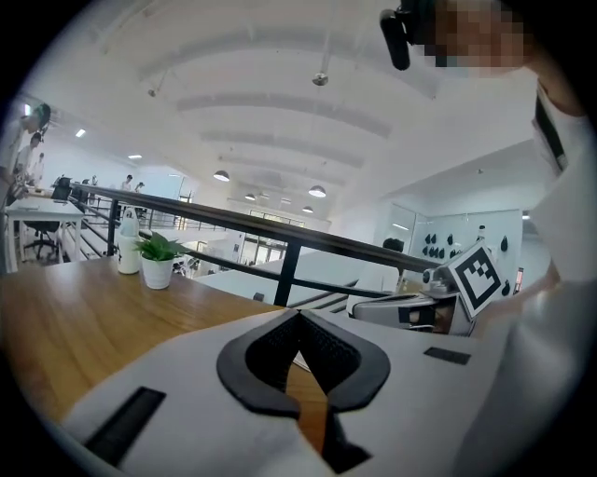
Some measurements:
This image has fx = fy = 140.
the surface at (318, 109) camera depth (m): 2.41
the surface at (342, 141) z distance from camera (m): 3.16
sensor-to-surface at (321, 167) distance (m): 4.44
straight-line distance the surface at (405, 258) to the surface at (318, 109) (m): 3.42
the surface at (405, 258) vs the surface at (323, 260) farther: surface at (323, 260)
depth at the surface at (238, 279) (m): 2.20
